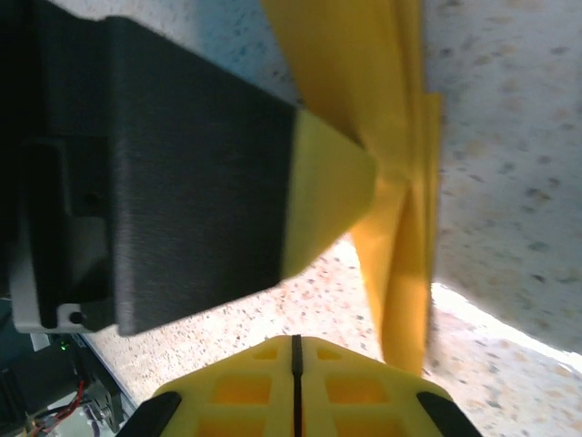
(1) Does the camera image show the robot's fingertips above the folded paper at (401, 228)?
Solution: No.
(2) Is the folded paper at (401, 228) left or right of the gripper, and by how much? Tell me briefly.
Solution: Something like 3.1 cm right.
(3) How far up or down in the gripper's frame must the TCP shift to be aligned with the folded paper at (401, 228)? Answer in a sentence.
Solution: It's 2.4 cm up in the gripper's frame.
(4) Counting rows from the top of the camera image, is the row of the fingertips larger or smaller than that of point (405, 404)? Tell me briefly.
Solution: The row number is smaller for the fingertips.
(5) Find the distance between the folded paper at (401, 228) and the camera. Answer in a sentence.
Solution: It's about 10.6 cm away.
